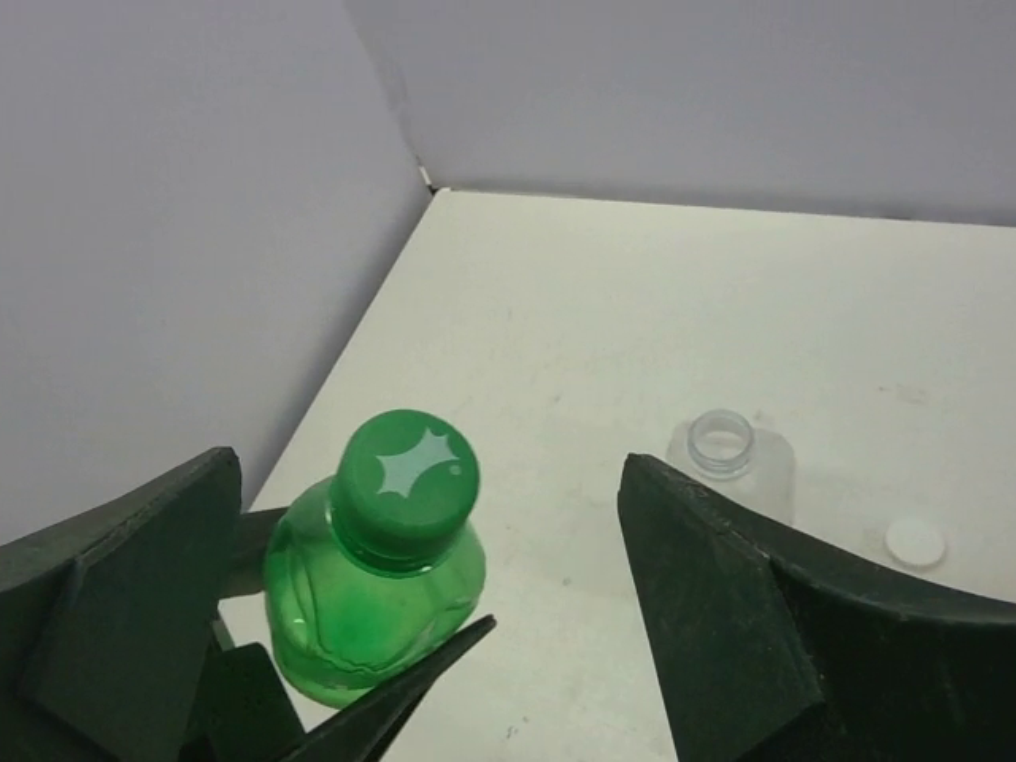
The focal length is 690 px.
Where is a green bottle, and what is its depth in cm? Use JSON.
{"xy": [373, 564], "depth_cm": 15.8}
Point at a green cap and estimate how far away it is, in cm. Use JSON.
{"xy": [405, 480], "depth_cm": 14.9}
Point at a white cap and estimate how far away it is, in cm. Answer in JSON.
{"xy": [915, 543], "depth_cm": 51.9}
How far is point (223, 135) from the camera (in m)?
0.661
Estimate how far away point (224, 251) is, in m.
0.689
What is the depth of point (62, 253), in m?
0.551
